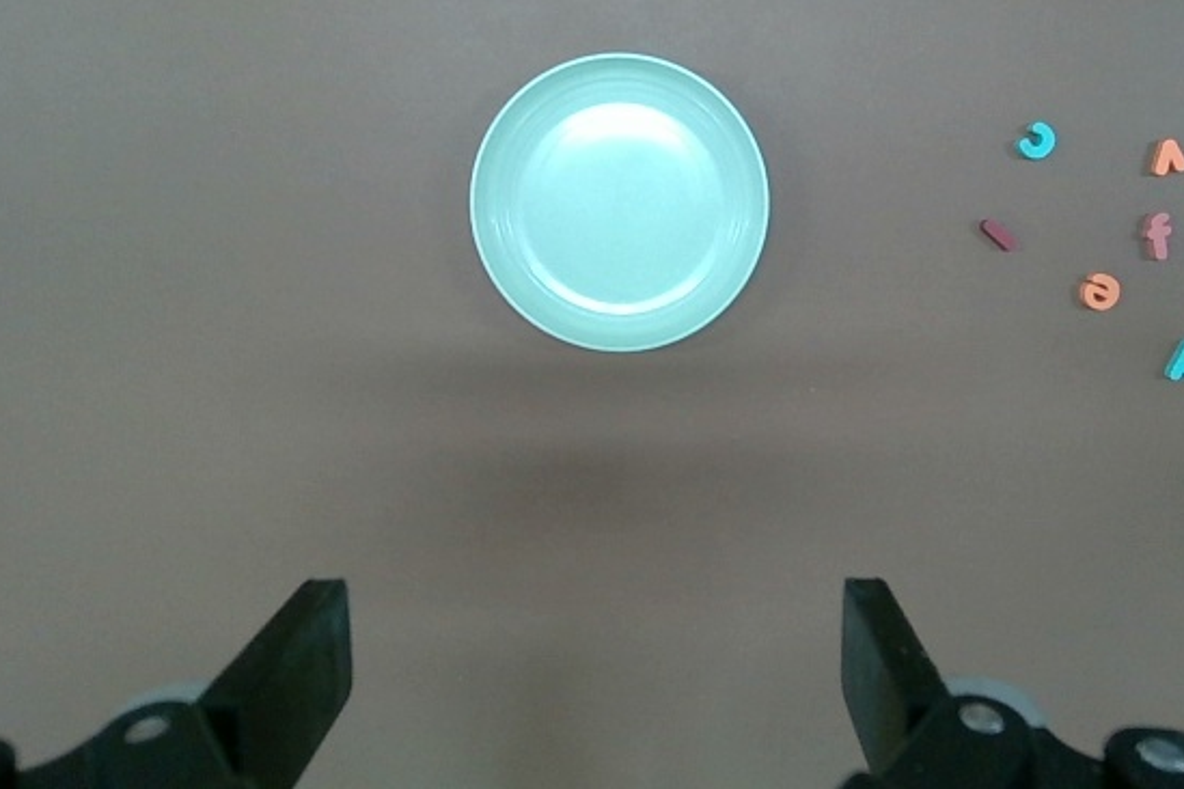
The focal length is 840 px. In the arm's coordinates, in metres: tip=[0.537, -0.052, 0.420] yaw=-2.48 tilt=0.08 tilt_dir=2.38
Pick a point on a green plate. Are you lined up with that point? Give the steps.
Green plate: at (617, 173)
Going straight down, the gripper lands at: (630, 273)
Error right in the picture ≈ -0.007 m
Error up in the picture ≈ 0.069 m
Picture right, in the arm's axes = (cos(yaw), sin(yaw)) = (cos(-2.48), sin(-2.48)) = (-0.789, -0.614)
Picture up, in the arm's axes = (-sin(yaw), cos(yaw)) = (0.614, -0.789)
Move = error right × picture right + error up × picture up = -0.007 × (-0.789, -0.614) + 0.069 × (0.614, -0.789) = (0.048, -0.050) m
New position = tip + move = (0.537, -0.052) + (0.048, -0.050) = (0.585, -0.102) m
Length of the move = √(0.048² + (-0.050)²) = 0.069 m
Lined up (within 0.02 m)? 0.069 ≥ 0.02, so no
